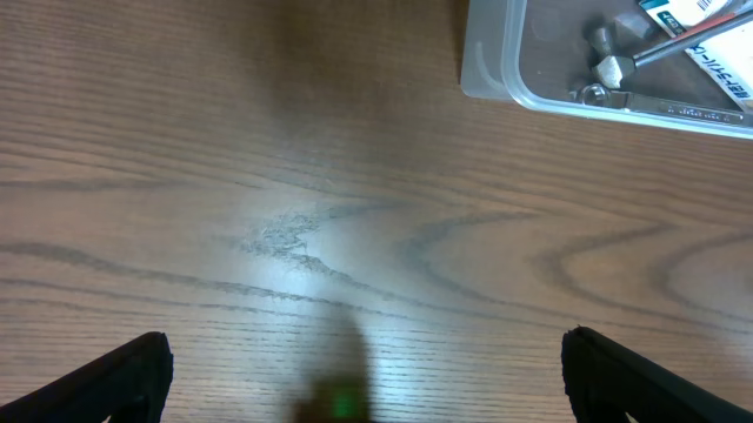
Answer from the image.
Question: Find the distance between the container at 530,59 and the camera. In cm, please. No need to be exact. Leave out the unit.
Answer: 26

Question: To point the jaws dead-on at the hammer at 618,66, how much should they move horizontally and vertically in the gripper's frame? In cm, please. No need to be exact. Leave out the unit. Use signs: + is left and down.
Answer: (-16, -5)

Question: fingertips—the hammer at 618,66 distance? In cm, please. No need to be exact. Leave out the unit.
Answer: 27

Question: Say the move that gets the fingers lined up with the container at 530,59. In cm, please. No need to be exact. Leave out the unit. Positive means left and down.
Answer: (-10, -5)

